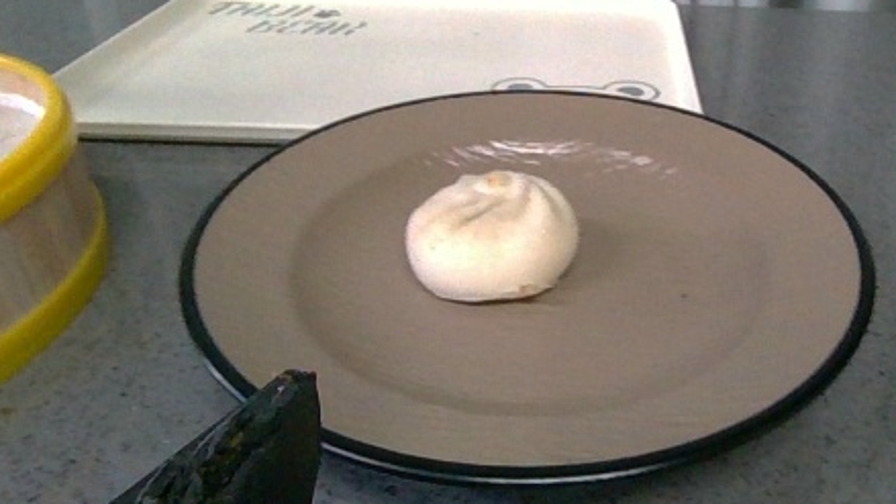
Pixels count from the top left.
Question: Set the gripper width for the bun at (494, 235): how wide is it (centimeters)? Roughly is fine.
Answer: 6 cm.

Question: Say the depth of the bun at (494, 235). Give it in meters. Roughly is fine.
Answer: 0.26 m.

